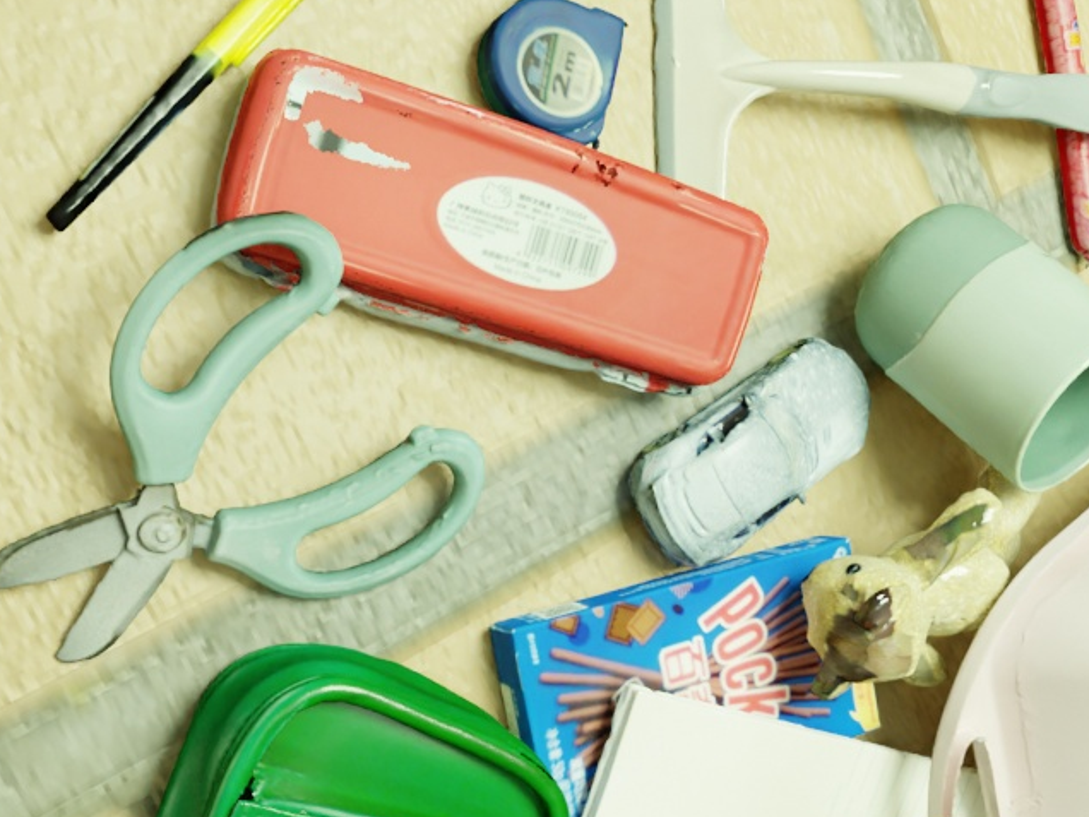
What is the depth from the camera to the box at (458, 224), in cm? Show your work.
Opposite edges: (229, 146), (750, 319)
True span across the view ≈ 20.4 cm
Span in pixels = √((750 − 229)² + (319 − 146)²) = 549 px
Focal length ≈ 1570 px
Distance from the camera = focal length × true span ÷ span in pixels = 1570 × 20.4 ÷ 549 = 58.3 cm
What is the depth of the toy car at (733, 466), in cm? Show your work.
Opposite edges: (646, 529), (864, 376)
True span across the view ≈ 11.0 cm
Span in pixels = √((864 − 646)² + (529 − 376)²) = 266 px
Distance from the camera = focal length × true span ÷ span in pixels = 1570 × 11.0 ÷ 266 = 64.9 cm
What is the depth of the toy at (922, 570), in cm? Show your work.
Opposite edges: (807, 630), (1040, 497)
True span across the view ≈ 11.3 cm
Span in pixels = √((1040 − 807)² + (630 − 497)²) = 268 px
Distance from the camera = focal length × true span ÷ span in pixels = 1570 × 11.3 ÷ 268 = 66.2 cm
